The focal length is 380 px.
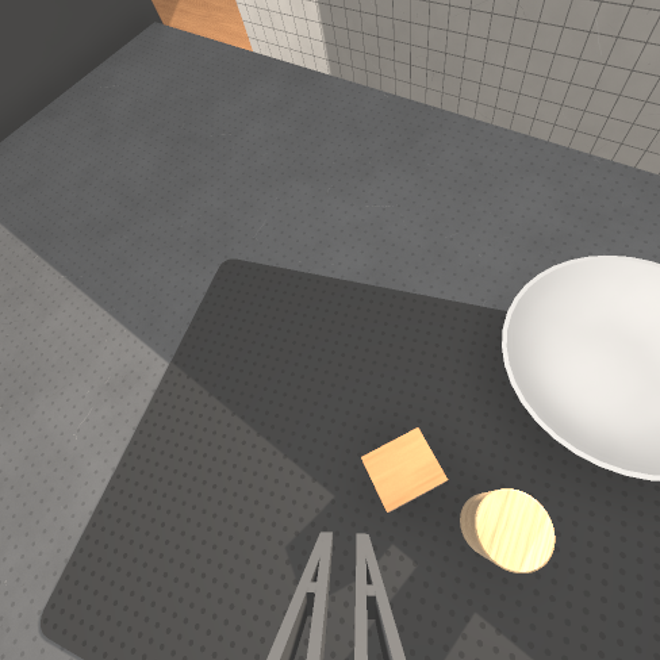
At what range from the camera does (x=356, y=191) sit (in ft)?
1.251

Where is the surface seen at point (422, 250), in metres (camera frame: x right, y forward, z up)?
(0.083, 0.338, 0.071)

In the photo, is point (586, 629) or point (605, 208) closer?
point (586, 629)

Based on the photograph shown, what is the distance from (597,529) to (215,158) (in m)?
0.480

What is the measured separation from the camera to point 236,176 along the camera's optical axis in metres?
0.422

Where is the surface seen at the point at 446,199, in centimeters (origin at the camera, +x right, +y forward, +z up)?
(11.1, 35.7, 12.3)

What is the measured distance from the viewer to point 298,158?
0.416m

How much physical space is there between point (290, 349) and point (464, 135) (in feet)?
0.928

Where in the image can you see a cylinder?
(509,529)

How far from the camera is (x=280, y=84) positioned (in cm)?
47.8

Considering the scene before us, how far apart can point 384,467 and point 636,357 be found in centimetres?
19.5

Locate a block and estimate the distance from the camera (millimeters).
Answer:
(403, 469), 228 millimeters

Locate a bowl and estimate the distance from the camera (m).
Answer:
(620, 364), 0.263 m

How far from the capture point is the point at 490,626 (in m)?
0.222

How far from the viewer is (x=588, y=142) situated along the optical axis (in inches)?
20.29

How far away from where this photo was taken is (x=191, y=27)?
7.221 feet

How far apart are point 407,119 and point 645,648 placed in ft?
1.505

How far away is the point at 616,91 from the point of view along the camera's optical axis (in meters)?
0.449

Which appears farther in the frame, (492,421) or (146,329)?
(146,329)
